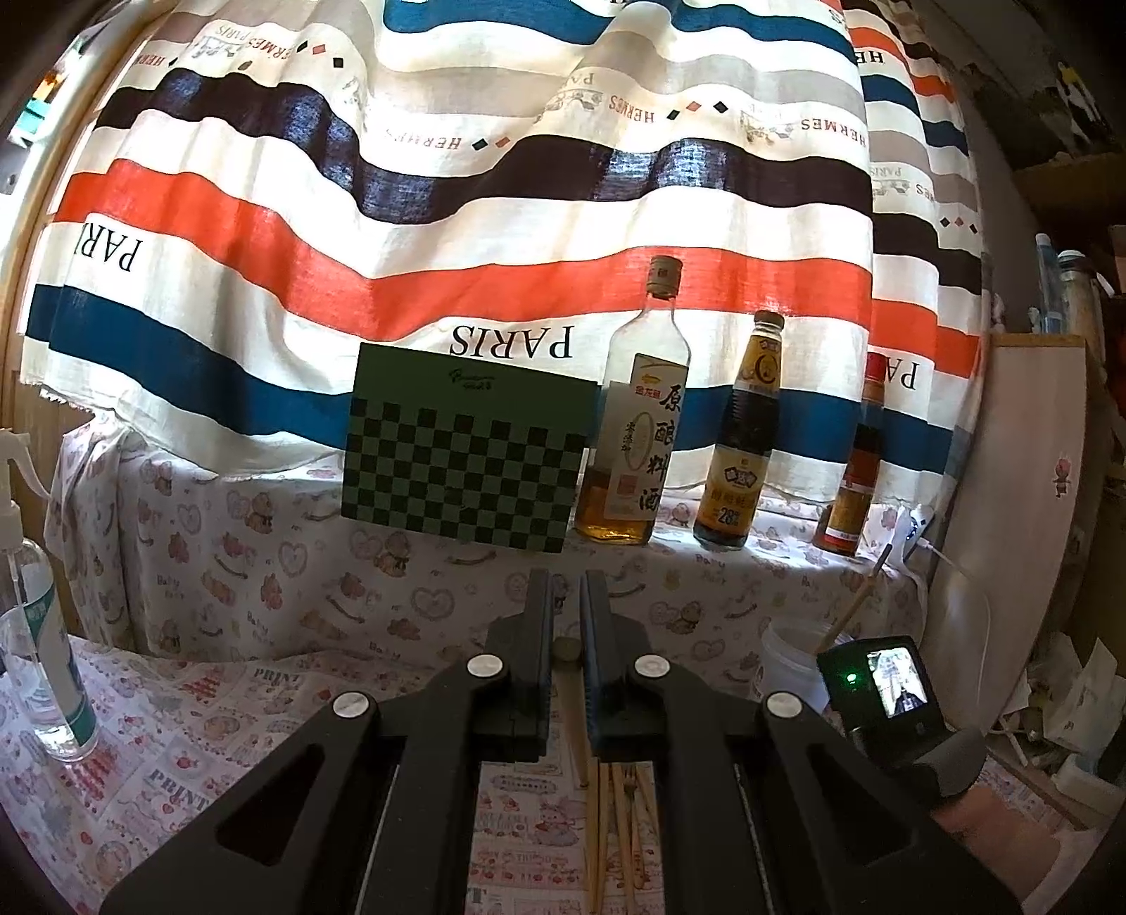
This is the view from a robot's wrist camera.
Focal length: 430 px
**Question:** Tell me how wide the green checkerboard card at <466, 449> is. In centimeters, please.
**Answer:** About 17.1 centimeters.

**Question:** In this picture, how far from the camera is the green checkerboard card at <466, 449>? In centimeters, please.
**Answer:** 29.8 centimeters.

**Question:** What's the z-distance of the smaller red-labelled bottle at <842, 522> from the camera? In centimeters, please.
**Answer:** 43.8 centimeters.

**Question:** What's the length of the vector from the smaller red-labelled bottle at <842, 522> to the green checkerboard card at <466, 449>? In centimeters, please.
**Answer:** Approximately 43.4 centimeters.

